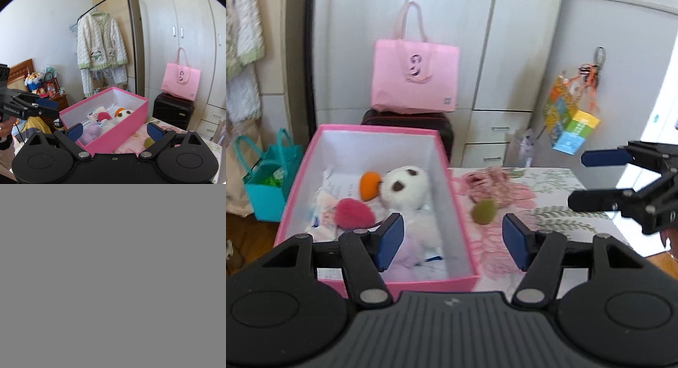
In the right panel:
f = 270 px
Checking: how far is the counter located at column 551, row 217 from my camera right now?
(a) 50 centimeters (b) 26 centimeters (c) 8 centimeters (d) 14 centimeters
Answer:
a
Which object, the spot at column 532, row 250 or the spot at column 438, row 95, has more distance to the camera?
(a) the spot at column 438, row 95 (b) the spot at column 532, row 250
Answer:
a
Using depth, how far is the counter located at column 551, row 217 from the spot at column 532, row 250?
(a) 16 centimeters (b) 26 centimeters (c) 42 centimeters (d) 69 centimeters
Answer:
c
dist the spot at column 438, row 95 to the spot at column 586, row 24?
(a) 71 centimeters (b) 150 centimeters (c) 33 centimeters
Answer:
a
